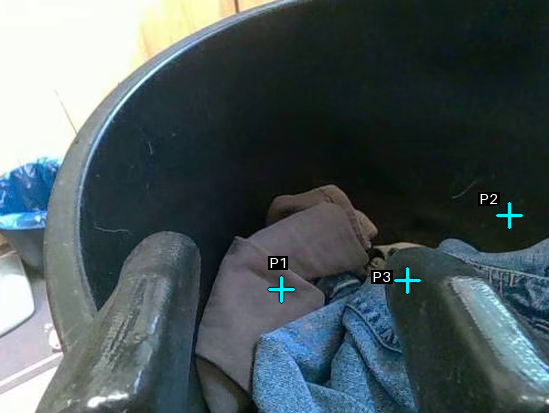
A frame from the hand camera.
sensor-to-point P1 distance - 10 in.
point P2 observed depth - 12 in.
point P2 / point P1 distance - 7 in.
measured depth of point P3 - 4 in.
